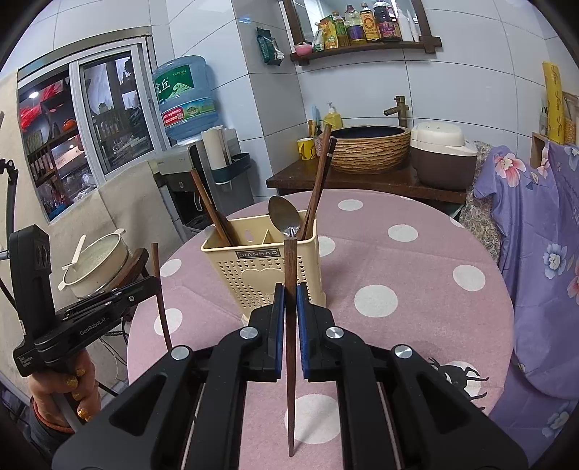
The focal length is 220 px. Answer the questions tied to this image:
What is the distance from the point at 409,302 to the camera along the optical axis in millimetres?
302

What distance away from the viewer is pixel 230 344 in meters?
0.070

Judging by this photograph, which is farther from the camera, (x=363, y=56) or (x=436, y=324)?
(x=363, y=56)

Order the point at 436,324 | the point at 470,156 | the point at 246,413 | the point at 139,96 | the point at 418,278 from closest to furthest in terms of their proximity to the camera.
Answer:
the point at 246,413, the point at 436,324, the point at 418,278, the point at 470,156, the point at 139,96

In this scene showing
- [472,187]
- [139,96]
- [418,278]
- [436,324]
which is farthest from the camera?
[139,96]

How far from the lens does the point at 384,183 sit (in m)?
0.677

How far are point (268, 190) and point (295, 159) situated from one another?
229 mm

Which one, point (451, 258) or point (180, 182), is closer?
point (451, 258)

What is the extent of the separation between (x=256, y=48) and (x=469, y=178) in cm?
98.7

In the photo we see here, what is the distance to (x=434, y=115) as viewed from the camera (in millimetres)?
782

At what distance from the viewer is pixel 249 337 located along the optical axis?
7.5 centimetres

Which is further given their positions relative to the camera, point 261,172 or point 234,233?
point 261,172

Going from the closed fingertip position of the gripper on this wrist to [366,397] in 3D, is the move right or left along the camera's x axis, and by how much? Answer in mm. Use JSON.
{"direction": "right", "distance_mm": 20}

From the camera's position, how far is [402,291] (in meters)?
0.325

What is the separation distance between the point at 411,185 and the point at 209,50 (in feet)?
3.452

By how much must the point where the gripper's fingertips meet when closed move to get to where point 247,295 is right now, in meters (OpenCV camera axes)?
(-0.062, 0.052, 0.176)

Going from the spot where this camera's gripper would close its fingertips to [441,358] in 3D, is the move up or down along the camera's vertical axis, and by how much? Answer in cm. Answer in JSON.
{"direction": "down", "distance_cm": 12.9}

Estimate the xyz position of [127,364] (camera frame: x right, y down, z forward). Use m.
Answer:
(-0.298, 0.240, 0.272)

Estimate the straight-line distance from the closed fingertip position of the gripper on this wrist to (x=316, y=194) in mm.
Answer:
153

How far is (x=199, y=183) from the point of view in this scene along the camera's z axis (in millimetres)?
268

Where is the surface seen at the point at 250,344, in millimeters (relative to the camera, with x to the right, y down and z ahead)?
(-14, 40, 72)

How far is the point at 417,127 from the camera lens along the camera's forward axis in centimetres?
56.4

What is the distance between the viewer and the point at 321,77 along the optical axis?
95.7cm

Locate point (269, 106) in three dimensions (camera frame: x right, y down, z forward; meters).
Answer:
(-0.093, -0.576, 0.892)

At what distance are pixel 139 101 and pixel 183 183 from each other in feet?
1.891

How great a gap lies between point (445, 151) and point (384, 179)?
0.824ft

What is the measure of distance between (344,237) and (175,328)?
39.7cm
